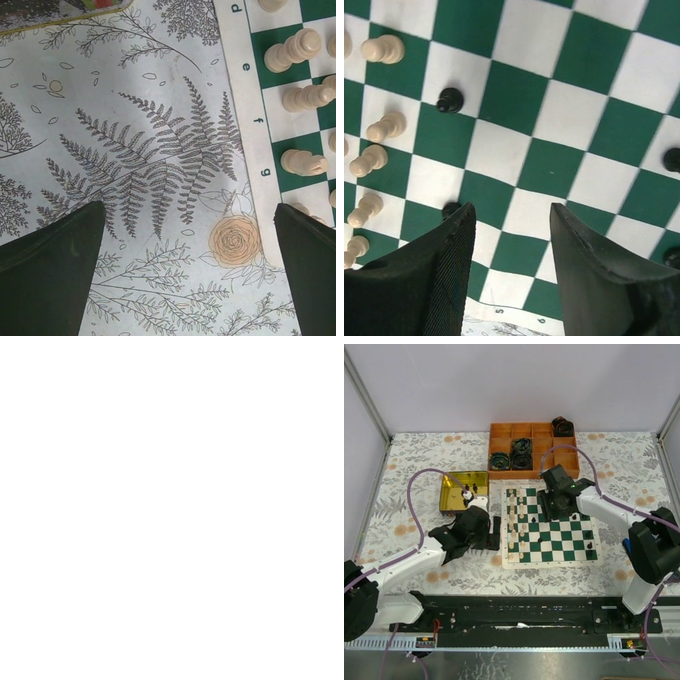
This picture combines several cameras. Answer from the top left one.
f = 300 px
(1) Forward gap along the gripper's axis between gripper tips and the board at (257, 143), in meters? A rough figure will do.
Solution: 0.07 meters
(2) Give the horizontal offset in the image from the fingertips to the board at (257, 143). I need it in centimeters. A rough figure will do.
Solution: right by 4 centimeters
